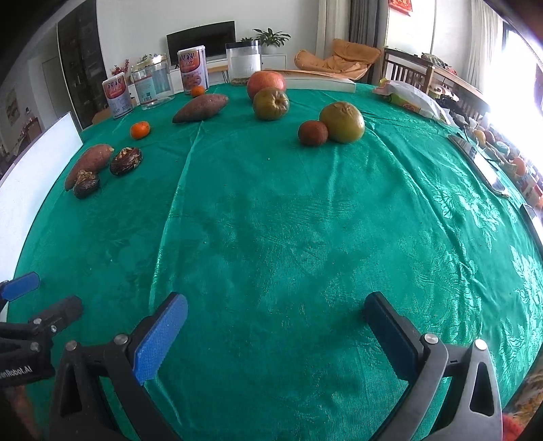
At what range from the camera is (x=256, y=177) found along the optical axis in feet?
0.585

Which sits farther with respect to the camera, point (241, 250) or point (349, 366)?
point (241, 250)

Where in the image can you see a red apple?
[265,84]

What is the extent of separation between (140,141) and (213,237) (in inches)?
9.39

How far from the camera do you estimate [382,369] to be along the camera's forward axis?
0.085m

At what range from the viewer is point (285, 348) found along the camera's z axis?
0.097 m

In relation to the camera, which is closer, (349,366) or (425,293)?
(349,366)

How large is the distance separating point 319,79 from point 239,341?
0.473 m

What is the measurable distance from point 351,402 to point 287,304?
68 millimetres

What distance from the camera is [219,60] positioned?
71.75 inches

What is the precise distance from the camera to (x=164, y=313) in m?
0.083

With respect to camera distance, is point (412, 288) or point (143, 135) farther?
point (143, 135)

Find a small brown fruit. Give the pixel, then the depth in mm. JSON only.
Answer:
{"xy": [313, 133], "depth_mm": 192}

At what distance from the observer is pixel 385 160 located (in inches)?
7.80

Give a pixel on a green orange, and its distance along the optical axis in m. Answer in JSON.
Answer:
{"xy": [343, 122], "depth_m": 0.188}

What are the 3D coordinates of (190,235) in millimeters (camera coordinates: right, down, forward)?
(-60, 2, 141)

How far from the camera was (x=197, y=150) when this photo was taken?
8.36 inches

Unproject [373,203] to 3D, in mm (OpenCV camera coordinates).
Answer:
(81, -25, 159)

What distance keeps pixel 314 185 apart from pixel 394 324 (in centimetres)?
12.8

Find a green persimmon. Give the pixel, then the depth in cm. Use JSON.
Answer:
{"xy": [270, 103], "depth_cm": 22.7}

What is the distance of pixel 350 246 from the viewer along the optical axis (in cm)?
13.4
